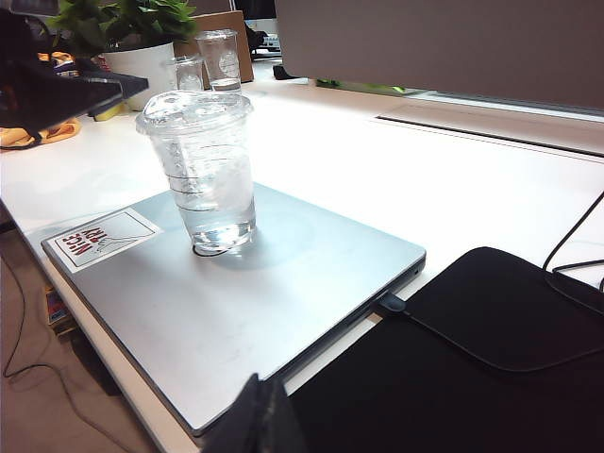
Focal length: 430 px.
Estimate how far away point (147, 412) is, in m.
0.267
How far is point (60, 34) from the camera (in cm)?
85.4
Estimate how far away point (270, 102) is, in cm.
95.4
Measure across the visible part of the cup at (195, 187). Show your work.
Actual span ≈ 14.6 cm
Edges: (193, 90), (198, 254)
Apparent span = √((198 - 193)² + (254 - 90)²) = 164 px
